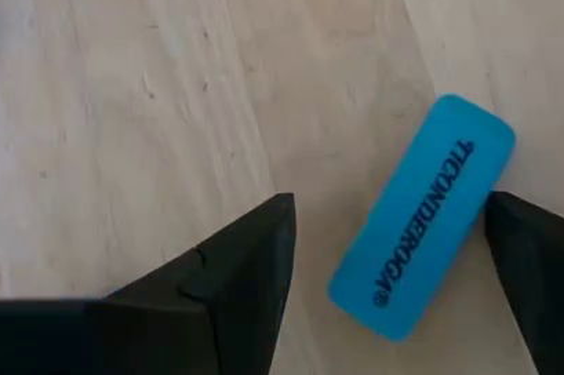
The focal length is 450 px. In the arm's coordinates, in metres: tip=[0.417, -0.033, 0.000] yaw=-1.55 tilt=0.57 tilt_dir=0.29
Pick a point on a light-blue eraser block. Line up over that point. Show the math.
Light-blue eraser block: at (388, 280)
Where the gripper would land: (391, 209)
Gap right in the image ≈ 0.000 m
Gap up in the image ≈ -0.015 m
Image right, in the arm's axes = (cos(yaw), sin(yaw)) = (cos(-1.55), sin(-1.55)) = (0.021, -1.000)
Image up, in the arm's axes = (-sin(yaw), cos(yaw)) = (1.000, 0.021)
Move = gap right × image right + gap up × image up = 0.000 × (0.021, -1.000) + (-0.015) × (1.000, 0.021) = (-0.015, 0.000) m
New position = tip + move = (0.417, -0.033) + (-0.015, 0.000) = (0.402, -0.033) m
Length of the move = √((-0.015)² + 0.000²) = 0.015 m
Lined up already (within 0.02 m)? 0.015 < 0.02, so yes
